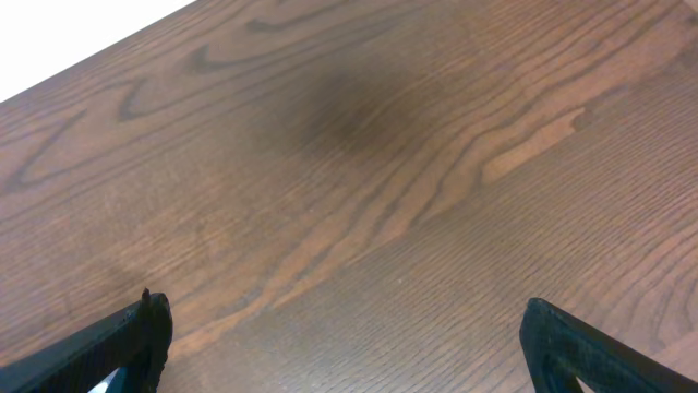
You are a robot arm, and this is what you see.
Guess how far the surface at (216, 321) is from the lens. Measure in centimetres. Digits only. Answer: 31.2
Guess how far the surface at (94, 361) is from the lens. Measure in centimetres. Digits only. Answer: 6.8
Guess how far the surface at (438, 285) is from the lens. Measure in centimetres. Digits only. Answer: 30.3
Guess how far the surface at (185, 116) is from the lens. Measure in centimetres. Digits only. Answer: 36.9
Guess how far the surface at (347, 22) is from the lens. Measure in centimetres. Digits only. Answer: 38.1
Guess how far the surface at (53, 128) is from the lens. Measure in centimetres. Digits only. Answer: 37.9
